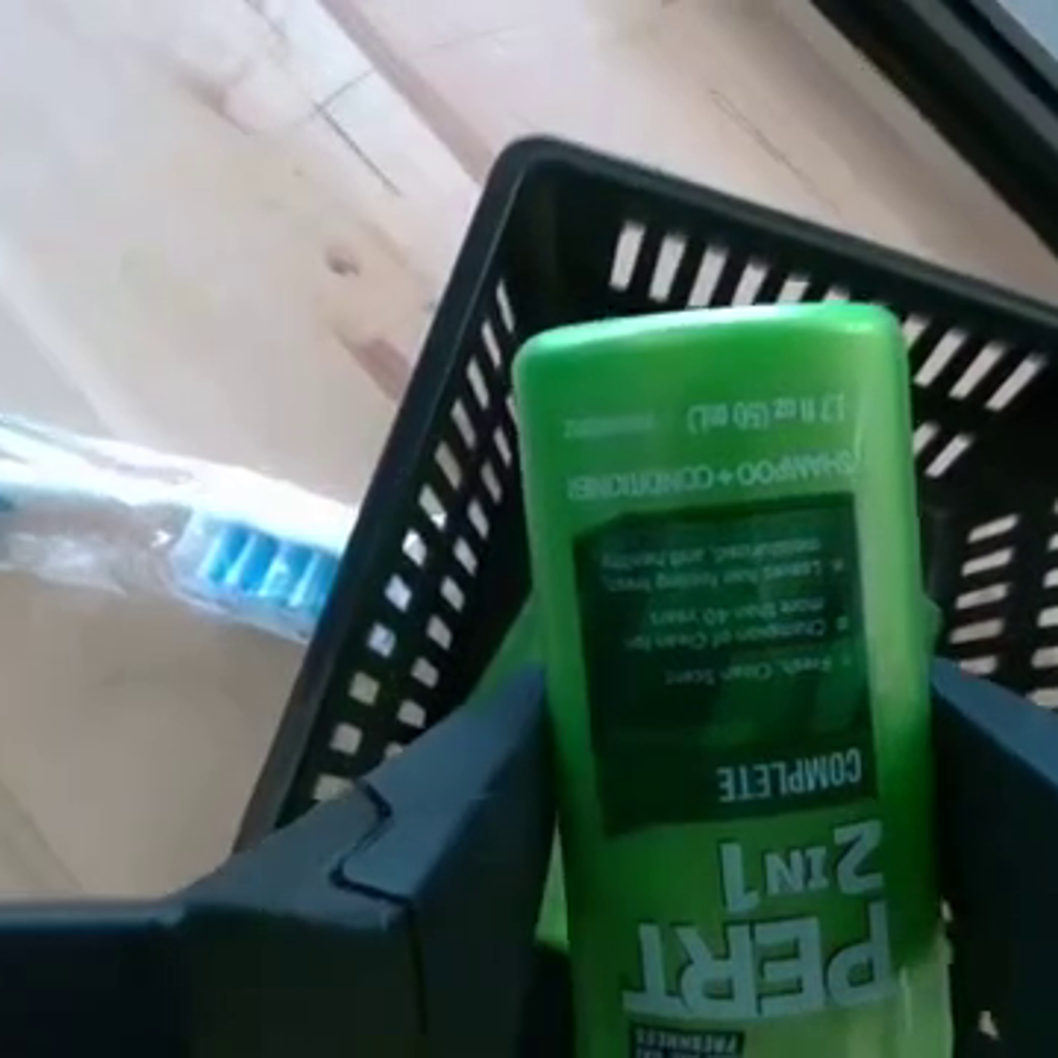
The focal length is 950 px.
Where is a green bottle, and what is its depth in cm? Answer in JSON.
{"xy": [721, 648], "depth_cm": 8.3}
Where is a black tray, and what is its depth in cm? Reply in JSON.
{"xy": [1027, 489], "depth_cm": 16.8}
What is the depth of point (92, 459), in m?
0.166
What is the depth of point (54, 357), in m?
0.175
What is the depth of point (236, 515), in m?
0.160
